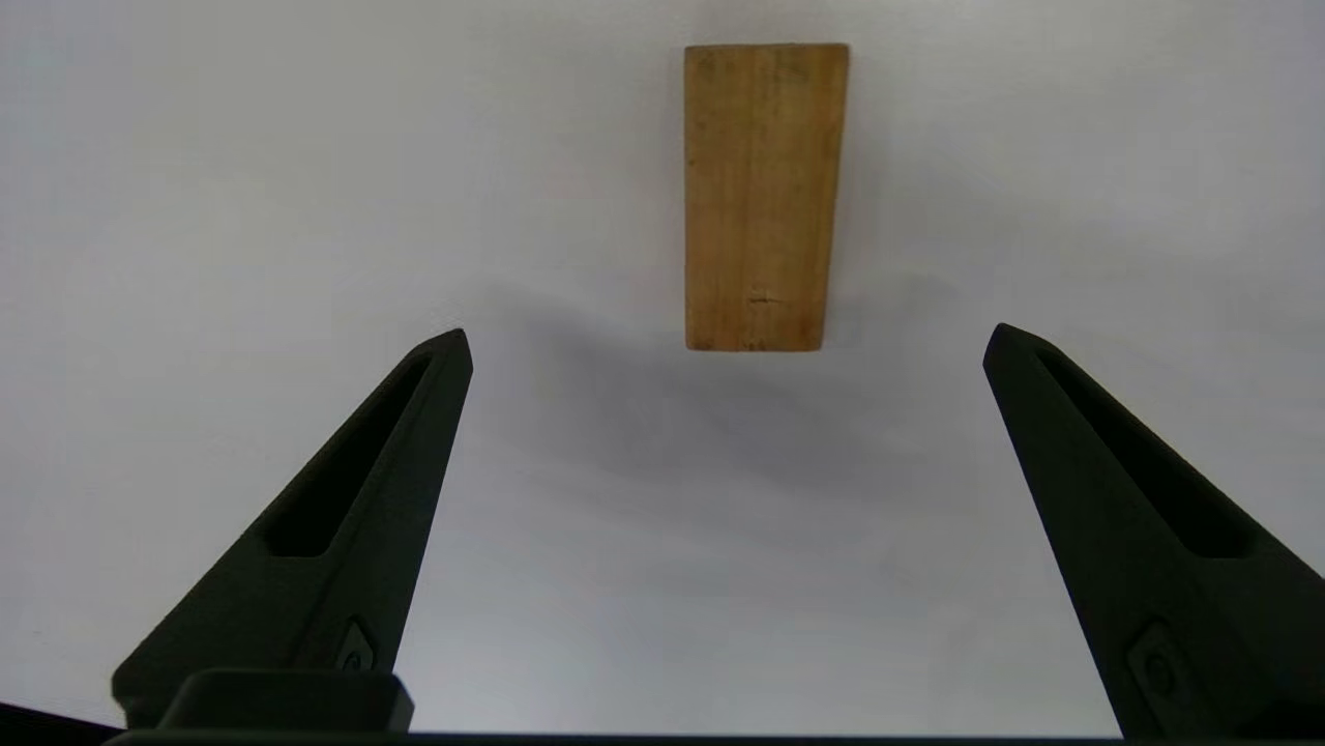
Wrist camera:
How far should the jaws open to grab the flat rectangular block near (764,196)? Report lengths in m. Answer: 0.028 meters
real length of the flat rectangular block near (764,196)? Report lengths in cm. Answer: 5.7 centimeters
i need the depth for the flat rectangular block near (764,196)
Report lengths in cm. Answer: 12.6 centimeters
